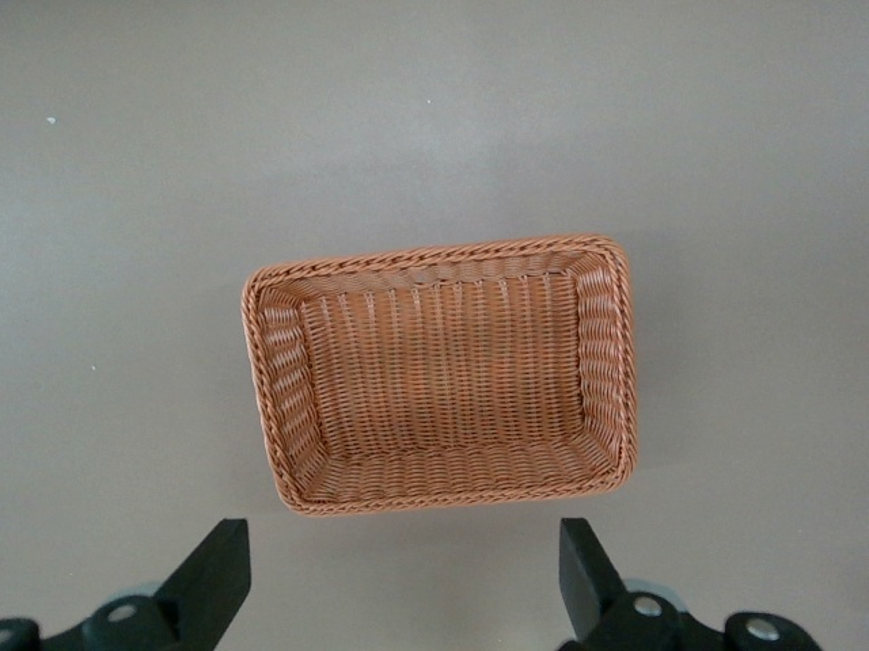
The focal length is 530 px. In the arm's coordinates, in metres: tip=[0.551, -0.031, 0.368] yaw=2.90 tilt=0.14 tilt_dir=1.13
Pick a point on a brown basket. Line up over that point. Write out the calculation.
Brown basket: at (436, 258)
Where the gripper would land: (438, 313)
Offset right in the picture ≈ 0.001 m
Offset up in the picture ≈ 0.058 m
Picture right, in the arm's axes = (cos(yaw), sin(yaw)) = (cos(2.90), sin(2.90)) = (-0.971, 0.239)
Picture up, in the arm's axes = (-sin(yaw), cos(yaw)) = (-0.239, -0.971)
Move = offset right * picture right + offset up * picture up = 0.001 * (-0.971, 0.239) + 0.058 * (-0.239, -0.971) = (-0.015, -0.056) m
Goal = tip + move = (0.551, -0.031) + (-0.015, -0.056) = (0.536, -0.087) m
Length of the move = sqrt((-0.015)^2 + (-0.056)^2) = 0.058 m
Already lined up (within 0.02 m)? 0.058 >= 0.02, so no
